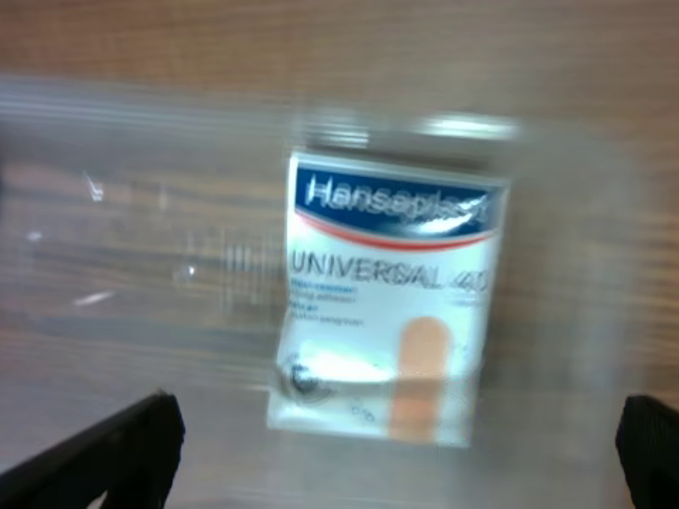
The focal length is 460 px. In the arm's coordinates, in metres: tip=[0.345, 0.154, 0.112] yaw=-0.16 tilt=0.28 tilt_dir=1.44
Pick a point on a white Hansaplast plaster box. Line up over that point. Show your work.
White Hansaplast plaster box: pixel (391, 311)
Where the gripper would land: (396, 316)
Error right in the image ≈ -0.002 m
Error up in the image ≈ 0.003 m
Image right, in the arm's axes = (cos(yaw), sin(yaw)) = (cos(-0.16), sin(-0.16)) = (0.987, -0.159)
Image up, in the arm's axes = (-sin(yaw), cos(yaw)) = (0.159, 0.987)
Move = error right × image right + error up × image up = -0.002 × (0.987, -0.159) + 0.003 × (0.159, 0.987) = (-0.001, 0.003) m
New position = tip + move = (0.345, 0.154) + (-0.001, 0.003) = (0.344, 0.157) m
Length of the move = √((-0.001)² + 0.003²) = 0.003 m
Lined up before the move (within 0.02 m)? 0.003 < 0.02, so yes
